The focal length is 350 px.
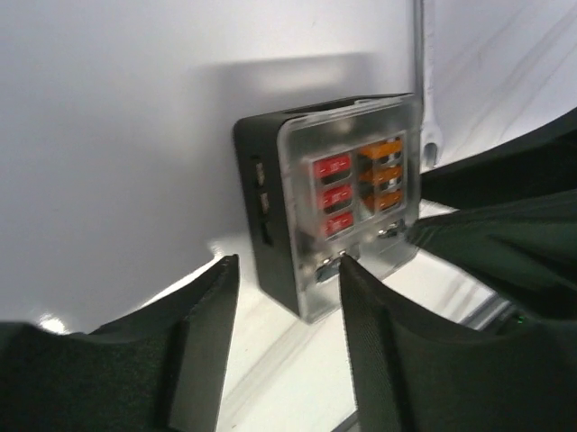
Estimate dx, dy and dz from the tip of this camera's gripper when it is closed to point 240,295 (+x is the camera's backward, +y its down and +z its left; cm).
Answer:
(-2.1, 2.0, 1.7)

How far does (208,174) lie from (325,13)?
9.4 centimetres

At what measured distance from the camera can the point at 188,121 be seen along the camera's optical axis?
136 millimetres

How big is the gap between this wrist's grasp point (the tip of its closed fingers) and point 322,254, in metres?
0.021

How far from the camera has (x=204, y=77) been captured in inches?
5.33

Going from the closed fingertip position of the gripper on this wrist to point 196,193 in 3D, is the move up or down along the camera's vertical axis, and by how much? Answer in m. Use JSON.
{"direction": "up", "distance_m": 0.028}

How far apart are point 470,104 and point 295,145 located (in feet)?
0.655

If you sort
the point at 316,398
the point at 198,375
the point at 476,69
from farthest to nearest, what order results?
the point at 476,69 → the point at 316,398 → the point at 198,375

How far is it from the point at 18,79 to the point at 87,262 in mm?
61

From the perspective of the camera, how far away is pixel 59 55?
10.6 cm

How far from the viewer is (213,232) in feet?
0.503

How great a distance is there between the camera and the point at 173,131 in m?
0.133

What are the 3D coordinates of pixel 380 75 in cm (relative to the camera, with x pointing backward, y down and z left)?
(-19.6, -7.9, -5.1)

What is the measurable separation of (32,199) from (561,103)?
0.483 m

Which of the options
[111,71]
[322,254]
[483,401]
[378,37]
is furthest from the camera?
[378,37]

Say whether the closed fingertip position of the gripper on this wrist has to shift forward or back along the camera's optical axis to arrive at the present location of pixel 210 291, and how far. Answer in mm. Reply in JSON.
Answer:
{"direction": "back", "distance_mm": 47}

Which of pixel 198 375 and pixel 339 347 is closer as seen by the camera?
pixel 198 375

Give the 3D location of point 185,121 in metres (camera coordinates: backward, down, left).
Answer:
(-0.135, -0.037, 0.040)

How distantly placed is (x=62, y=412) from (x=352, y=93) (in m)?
0.180

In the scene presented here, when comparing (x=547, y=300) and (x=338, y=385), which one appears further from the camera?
(x=338, y=385)

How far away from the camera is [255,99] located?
0.496 feet

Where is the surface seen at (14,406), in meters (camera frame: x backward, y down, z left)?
(-0.035, 0.019, 0.028)

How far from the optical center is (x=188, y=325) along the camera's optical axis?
0.259 ft

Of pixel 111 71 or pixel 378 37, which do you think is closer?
pixel 111 71

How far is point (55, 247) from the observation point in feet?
0.385

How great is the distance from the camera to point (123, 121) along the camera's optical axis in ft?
0.399

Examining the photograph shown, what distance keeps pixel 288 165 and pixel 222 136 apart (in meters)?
0.035
